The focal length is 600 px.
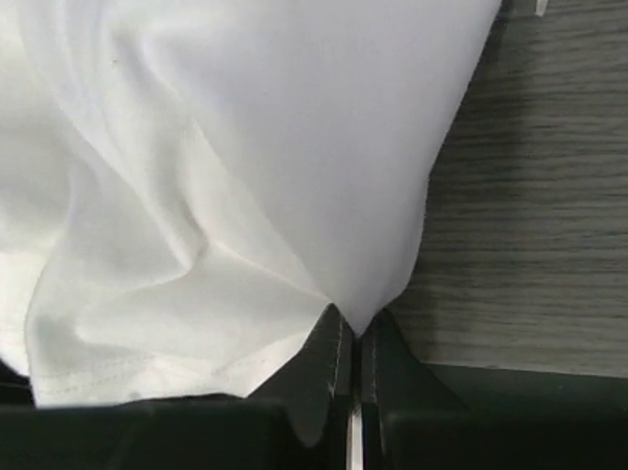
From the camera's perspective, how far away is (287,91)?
141 millimetres

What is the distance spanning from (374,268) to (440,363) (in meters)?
0.050

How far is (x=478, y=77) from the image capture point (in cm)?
13.7

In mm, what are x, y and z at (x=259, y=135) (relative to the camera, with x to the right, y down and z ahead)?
(-13, -23, 145)

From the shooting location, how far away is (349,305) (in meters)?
0.139

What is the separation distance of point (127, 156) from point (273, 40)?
1.94 inches

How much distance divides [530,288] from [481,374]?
0.032m

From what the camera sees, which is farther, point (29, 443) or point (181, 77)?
point (181, 77)

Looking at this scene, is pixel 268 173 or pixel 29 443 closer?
pixel 29 443

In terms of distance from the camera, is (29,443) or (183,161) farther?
(183,161)

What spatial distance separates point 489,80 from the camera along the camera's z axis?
136 mm

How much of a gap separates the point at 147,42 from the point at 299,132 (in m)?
0.042

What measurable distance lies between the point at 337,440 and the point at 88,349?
112 millimetres

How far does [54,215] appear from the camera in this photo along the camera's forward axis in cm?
17.5

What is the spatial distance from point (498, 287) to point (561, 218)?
26 mm

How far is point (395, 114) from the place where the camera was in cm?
13.4

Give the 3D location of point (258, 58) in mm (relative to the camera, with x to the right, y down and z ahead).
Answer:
(-13, -40, 140)

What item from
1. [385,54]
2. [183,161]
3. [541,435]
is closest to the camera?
[541,435]

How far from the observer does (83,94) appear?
0.161m

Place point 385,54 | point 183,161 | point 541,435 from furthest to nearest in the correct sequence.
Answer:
point 183,161
point 385,54
point 541,435

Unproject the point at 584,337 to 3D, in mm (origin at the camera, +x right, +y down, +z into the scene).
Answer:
(71, 27, 151)

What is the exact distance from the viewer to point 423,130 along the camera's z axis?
13.2 centimetres

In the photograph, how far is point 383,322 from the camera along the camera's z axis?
5.15 inches
